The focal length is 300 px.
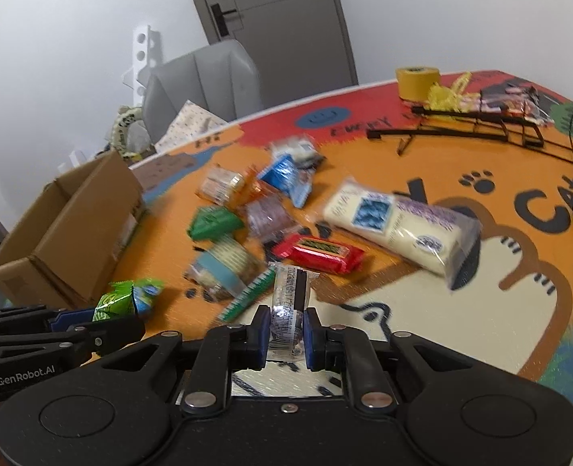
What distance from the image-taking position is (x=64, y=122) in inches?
64.34

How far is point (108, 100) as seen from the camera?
64.70 inches

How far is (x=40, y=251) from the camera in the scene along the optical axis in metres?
0.21

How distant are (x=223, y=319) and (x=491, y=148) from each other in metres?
0.36

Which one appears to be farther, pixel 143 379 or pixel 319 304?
pixel 319 304

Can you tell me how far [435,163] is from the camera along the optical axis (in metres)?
0.31

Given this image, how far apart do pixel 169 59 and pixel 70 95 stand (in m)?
0.77

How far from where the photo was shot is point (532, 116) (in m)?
0.33

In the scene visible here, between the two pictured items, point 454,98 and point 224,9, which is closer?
point 454,98

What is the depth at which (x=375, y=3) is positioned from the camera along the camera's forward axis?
3.642ft

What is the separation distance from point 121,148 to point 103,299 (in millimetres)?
1724

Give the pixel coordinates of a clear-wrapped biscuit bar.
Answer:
(290, 302)

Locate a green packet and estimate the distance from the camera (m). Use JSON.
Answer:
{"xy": [212, 223], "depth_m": 0.275}

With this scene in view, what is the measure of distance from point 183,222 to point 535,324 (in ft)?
1.21

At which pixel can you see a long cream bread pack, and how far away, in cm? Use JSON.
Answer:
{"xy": [397, 225], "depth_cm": 21.7}

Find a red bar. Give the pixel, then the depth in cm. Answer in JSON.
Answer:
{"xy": [318, 251], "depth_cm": 22.8}

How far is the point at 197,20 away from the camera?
1.48 m

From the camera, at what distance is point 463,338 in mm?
163

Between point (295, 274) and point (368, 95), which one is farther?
point (368, 95)

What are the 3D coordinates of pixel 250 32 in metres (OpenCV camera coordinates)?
(-0.231, -1.267, 1.586)

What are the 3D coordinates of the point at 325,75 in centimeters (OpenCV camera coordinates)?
(26.3, -107.7, 184.7)
